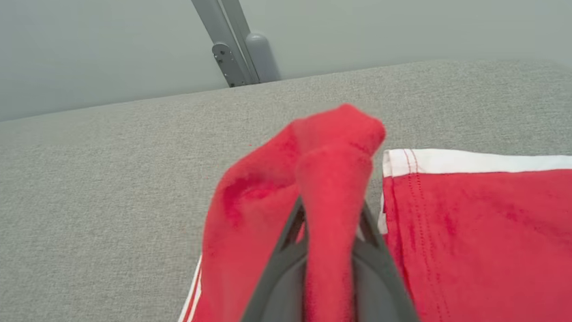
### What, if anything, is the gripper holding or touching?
The gripper is holding a bunched-up part of a red cloth.

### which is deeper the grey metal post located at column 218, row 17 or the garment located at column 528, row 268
Between the garment located at column 528, row 268 and the grey metal post located at column 218, row 17, the one that lies farther from the camera is the grey metal post.

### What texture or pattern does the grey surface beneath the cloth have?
Fine speckled, woven-looking texture

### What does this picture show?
A dark gripper is at a piece of red fabric with white trim on a grey, textured surface, with a metal strut in the background.

